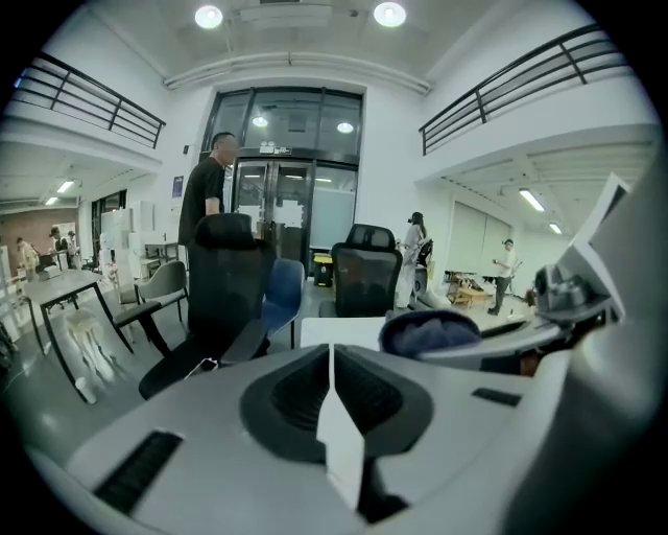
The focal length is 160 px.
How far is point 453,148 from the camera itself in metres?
1.710

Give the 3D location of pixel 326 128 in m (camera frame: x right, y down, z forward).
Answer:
(-0.114, -2.936, 2.671)

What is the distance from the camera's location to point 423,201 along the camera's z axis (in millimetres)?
2922

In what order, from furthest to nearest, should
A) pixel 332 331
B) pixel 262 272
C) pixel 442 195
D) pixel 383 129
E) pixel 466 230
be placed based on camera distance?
pixel 466 230 > pixel 442 195 > pixel 383 129 > pixel 262 272 > pixel 332 331

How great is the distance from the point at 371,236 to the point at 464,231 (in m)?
3.890

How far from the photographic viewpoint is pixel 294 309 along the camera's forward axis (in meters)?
1.206

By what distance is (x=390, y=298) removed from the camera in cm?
110.2

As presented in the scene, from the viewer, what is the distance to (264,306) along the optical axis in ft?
4.031

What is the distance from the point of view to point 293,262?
1.273 m

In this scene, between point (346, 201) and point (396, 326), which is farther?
point (346, 201)

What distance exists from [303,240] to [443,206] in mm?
3209

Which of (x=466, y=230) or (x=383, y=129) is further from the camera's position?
(x=466, y=230)

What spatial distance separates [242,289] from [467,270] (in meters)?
4.976

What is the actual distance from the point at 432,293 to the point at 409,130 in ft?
11.396

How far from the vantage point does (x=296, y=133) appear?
2627mm

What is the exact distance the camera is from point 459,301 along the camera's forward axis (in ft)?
10.223

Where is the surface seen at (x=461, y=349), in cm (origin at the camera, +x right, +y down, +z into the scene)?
(8.1, 5.1, 7.5)
